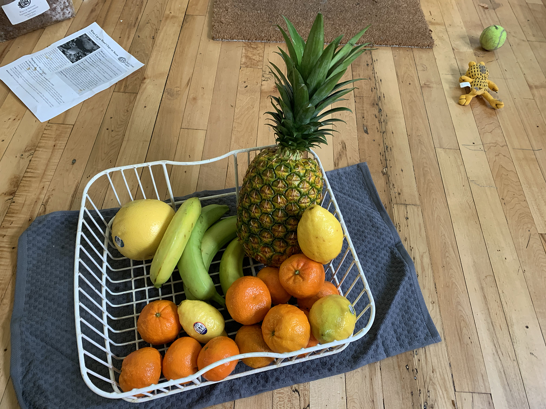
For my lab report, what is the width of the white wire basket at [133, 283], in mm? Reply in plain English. The real width of the white wire basket at [133, 283] is roughly 437 millimeters.
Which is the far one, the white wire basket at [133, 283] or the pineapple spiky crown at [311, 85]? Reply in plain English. Comparing the pineapple spiky crown at [311, 85] and the white wire basket at [133, 283], the more distant object is the white wire basket.
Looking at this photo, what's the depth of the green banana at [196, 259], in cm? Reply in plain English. The range from the camera to the green banana at [196, 259] is 67.7 centimeters.
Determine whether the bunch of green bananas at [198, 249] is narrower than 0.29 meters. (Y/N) Y
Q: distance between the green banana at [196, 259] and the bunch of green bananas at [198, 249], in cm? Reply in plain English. The Euclidean distance from the green banana at [196, 259] to the bunch of green bananas at [198, 249] measures 2.0 centimeters.
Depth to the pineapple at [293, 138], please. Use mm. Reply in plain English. Looking through the camera, the pineapple at [293, 138] is about 605 millimeters away.
